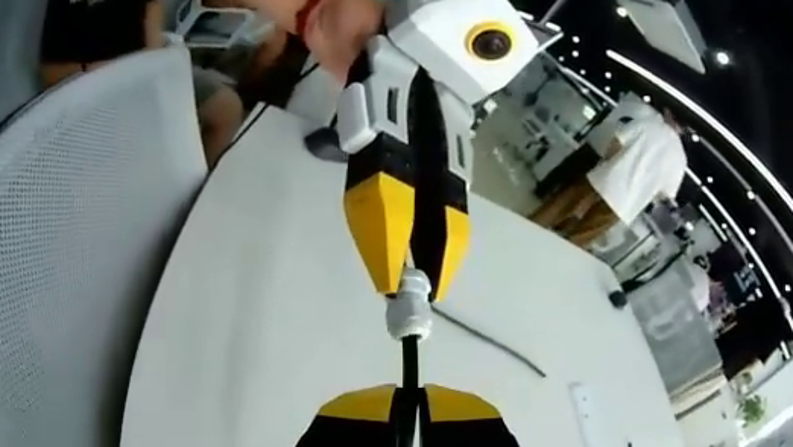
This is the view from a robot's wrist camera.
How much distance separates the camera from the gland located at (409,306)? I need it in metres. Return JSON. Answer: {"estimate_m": 0.123}
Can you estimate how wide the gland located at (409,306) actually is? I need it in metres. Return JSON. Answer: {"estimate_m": 0.018}
